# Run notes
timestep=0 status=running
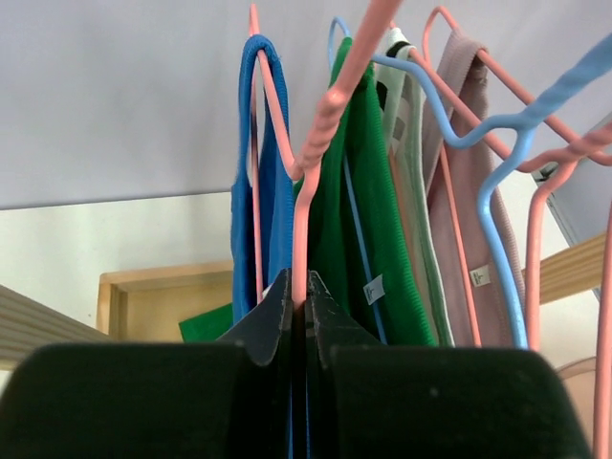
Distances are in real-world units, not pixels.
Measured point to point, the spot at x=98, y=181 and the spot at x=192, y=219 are 0.150 metres apart.
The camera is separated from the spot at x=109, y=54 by 0.377 metres.
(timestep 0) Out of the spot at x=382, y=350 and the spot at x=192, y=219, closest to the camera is the spot at x=382, y=350.
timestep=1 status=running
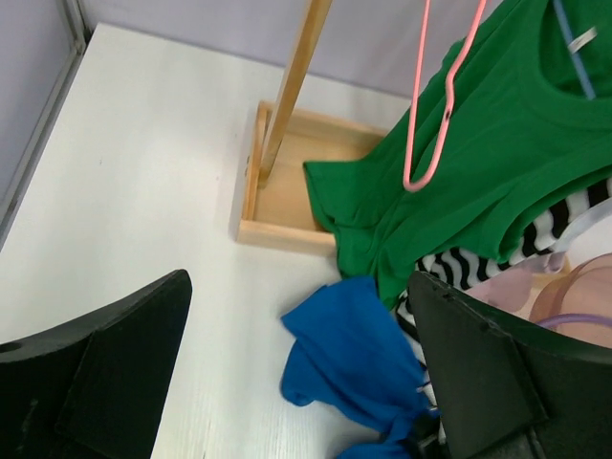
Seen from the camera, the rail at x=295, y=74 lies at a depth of 0.373 metres.
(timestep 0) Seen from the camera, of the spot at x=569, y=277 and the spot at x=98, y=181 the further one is the spot at x=98, y=181.
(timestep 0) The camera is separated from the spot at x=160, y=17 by 0.355 metres.
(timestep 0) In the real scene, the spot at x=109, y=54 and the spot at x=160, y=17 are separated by 0.069 metres, point to point.
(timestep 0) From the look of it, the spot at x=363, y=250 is 0.228 metres from the camera.
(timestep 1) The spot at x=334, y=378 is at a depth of 0.489 metres.
